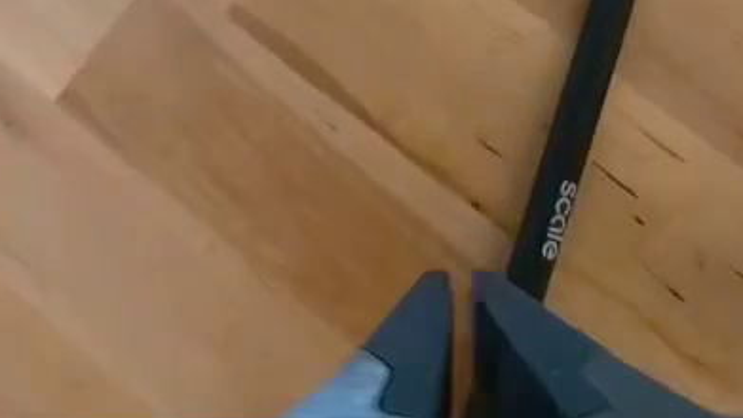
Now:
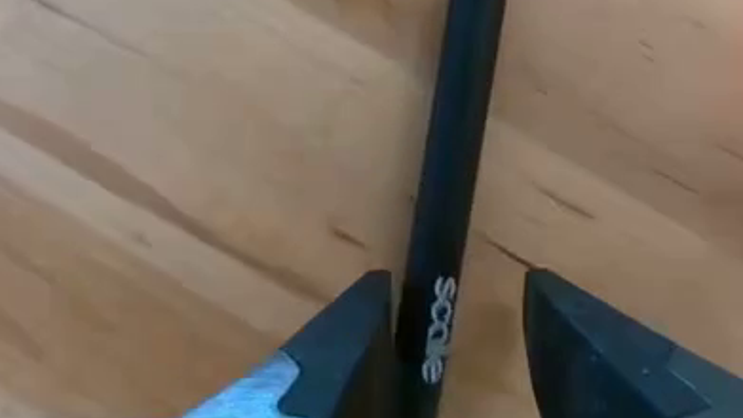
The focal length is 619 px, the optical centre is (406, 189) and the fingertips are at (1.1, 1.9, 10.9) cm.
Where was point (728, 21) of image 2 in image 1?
out of view
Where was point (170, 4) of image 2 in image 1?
out of view
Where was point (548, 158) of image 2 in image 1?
[654, 110]
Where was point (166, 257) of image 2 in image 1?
[347, 141]
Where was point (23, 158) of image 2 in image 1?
[259, 57]
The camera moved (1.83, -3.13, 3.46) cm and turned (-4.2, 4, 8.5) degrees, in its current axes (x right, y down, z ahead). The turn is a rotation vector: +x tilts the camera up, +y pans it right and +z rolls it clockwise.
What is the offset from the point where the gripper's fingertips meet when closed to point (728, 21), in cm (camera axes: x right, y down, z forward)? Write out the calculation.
Match in image 1: out of view, so can't triangulate
Estimated depth ~ 11.1 cm
Right of the camera = (x - centre x) * depth / focal length = (728 - 406) * 11.1 / 619 = 5.8 cm
Down from the camera = (y - centre y) * depth / focal length = (21 - 189) * 11.1 / 619 = -3.0 cm
Offset = (right, down, depth) - fingertips = (5.8, -3.0, 11.1) - (1.1, 1.9, 10.9) = (4.7, -4.9, 0.2) cm
Between the fingers? no
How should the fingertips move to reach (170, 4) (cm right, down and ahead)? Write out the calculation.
Match in image 1: out of view, so can't triangulate
Estimated depth ~ 11.0 cm
Right of the camera = (x - centre x) * depth / focal length = (170 - 406) * 11.0 / 619 = -4.2 cm
Down from the camera = (y - centre y) * depth / focal length = (4 - 189) * 11.0 / 619 = -3.3 cm
Offset = (right, down, depth) - fingertips = (-4.2, -3.3, 11.0) - (1.1, 1.9, 10.9) = (-5.3, -5.2, 0.1) cm
Between the fingers? no
